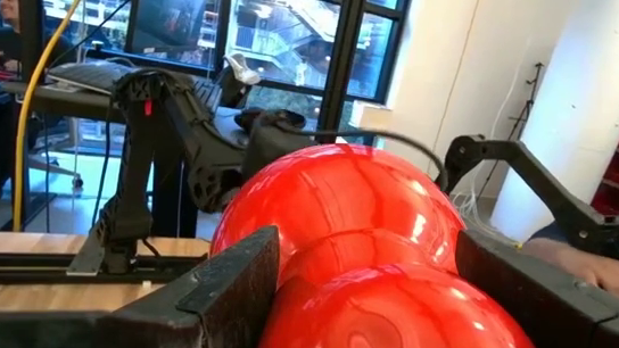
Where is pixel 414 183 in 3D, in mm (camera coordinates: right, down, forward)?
(37, 3, 129)

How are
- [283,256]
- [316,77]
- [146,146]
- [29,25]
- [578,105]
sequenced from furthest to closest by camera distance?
1. [316,77]
2. [578,105]
3. [29,25]
4. [146,146]
5. [283,256]

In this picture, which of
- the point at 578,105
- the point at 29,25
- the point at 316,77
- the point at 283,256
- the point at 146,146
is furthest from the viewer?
the point at 316,77

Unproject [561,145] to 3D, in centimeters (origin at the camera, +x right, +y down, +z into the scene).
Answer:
(154.4, -17.8, 217.8)

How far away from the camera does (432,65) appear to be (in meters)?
2.398

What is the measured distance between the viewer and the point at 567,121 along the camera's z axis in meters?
2.148

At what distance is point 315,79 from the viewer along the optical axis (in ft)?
9.137

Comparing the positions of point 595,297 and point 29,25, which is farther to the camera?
point 29,25

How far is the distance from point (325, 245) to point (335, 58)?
0.580 metres

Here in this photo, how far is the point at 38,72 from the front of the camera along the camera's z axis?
824 mm

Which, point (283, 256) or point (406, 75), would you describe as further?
point (406, 75)

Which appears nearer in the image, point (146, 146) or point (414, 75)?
point (146, 146)

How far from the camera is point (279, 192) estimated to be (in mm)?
124

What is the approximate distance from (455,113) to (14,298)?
8.148 feet

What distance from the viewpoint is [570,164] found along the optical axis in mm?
2167

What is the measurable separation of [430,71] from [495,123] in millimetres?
635

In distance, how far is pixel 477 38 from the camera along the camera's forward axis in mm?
2367

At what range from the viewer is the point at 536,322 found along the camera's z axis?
0.068 metres

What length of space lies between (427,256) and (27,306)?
0.768 m

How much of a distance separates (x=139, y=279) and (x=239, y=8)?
7.588ft

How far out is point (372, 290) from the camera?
70 mm

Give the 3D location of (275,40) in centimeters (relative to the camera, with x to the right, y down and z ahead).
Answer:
(-23.9, -96.6, 269.1)
